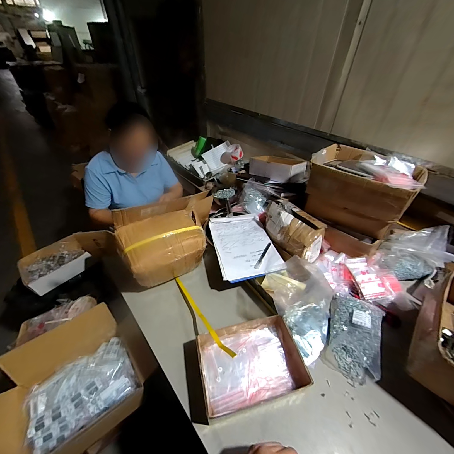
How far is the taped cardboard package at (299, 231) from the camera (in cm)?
82.5
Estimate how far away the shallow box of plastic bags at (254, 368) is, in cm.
55.8
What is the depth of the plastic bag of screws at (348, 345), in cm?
61.5
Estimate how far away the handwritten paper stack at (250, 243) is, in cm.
81.0
